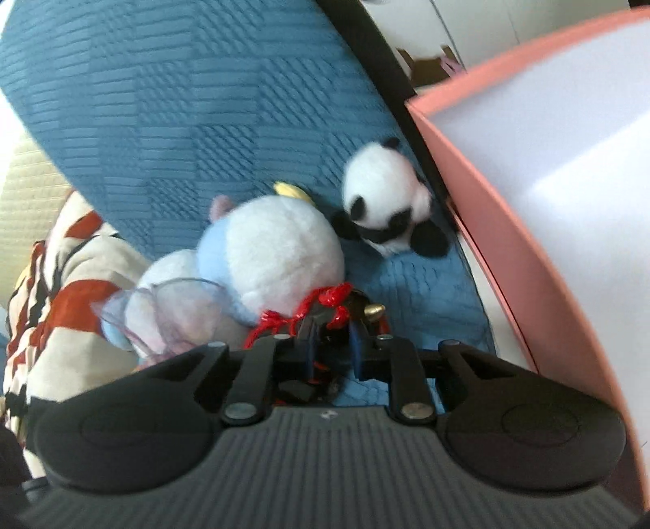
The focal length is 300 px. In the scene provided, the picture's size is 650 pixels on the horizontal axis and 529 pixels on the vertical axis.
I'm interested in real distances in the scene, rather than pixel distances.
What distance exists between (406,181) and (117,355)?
0.377 meters

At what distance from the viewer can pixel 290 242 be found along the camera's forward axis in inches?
7.75

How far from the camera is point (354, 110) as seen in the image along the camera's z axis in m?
0.197

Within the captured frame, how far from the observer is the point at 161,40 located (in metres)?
0.160

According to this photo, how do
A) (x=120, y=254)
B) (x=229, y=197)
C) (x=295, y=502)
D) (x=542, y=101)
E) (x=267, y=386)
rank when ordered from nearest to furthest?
(x=295, y=502), (x=267, y=386), (x=542, y=101), (x=229, y=197), (x=120, y=254)

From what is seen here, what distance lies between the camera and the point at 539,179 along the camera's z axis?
18.6 cm

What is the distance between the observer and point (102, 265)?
1.139 ft

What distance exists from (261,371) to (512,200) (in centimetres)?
21.0

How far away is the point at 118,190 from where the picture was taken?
268 millimetres

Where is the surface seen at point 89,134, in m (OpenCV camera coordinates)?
(-0.250, -0.126, 0.217)

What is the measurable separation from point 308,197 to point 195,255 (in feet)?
0.351

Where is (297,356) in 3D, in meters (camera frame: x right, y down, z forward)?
(-0.010, 0.031, 0.090)

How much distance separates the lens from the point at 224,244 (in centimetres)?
20.3

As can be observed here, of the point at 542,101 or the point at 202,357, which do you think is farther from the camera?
the point at 542,101

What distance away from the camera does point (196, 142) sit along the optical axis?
0.228 m

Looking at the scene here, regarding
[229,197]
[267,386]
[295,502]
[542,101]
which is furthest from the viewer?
[229,197]

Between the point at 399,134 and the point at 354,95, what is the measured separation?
1.67 inches

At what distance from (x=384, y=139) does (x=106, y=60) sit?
25.3 cm

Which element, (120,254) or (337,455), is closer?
(337,455)

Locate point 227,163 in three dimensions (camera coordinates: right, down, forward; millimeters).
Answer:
(-90, -81, 243)

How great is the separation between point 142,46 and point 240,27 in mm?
89

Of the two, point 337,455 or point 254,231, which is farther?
point 254,231

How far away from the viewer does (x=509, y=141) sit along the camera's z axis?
17.9 centimetres
